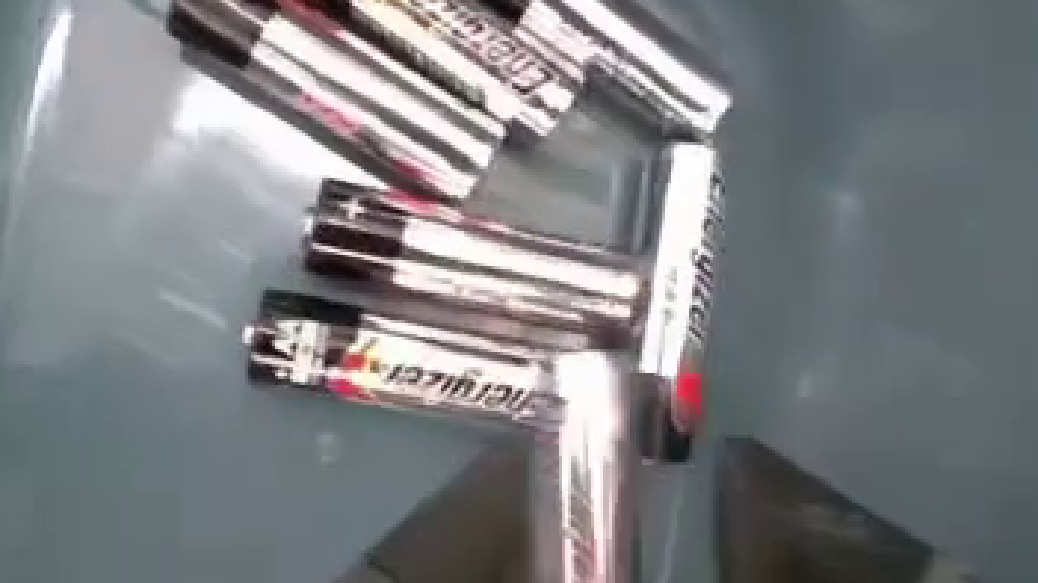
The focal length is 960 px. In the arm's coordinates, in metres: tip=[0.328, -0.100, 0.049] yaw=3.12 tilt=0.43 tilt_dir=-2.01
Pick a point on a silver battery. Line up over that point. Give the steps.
Silver battery: at (584, 519)
Where the gripper would land: (546, 451)
Gap right in the image: about 0.005 m
Gap up in the image: about -0.010 m
Image right, in the arm's axes = (cos(yaw), sin(yaw)) = (cos(3.12), sin(3.12)) = (-1.000, 0.022)
Image up, in the arm's axes = (-sin(yaw), cos(yaw)) = (-0.022, -1.000)
Move = gap right * image right + gap up * image up = 0.005 * (-1.000, 0.022) + (-0.010) * (-0.022, -1.000) = (-0.005, 0.010) m
Goal = tip + move = (0.328, -0.100) + (-0.005, 0.010) = (0.323, -0.090) m
Length of the move = sqrt((-0.005)^2 + 0.010^2) = 0.011 m
Lined up before moving (within 0.02 m)? 0.011 < 0.02, so yes
